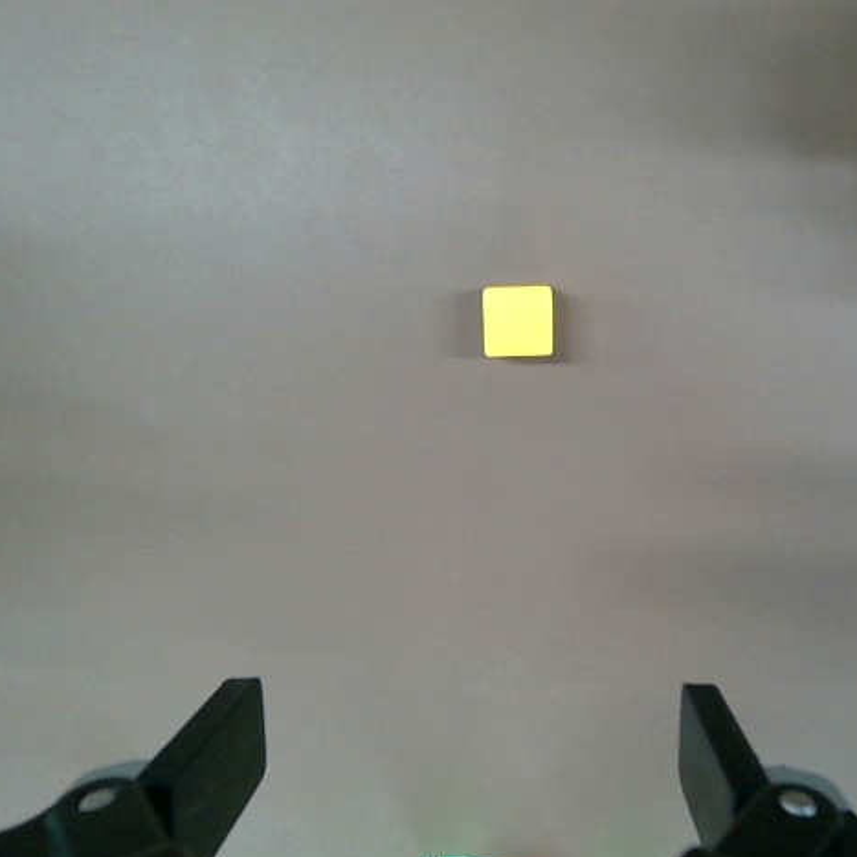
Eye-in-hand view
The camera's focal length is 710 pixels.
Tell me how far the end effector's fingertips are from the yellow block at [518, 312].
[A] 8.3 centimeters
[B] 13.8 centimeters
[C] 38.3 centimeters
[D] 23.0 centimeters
C
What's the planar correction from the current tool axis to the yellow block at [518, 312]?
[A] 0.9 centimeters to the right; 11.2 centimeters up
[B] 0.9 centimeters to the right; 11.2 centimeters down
A
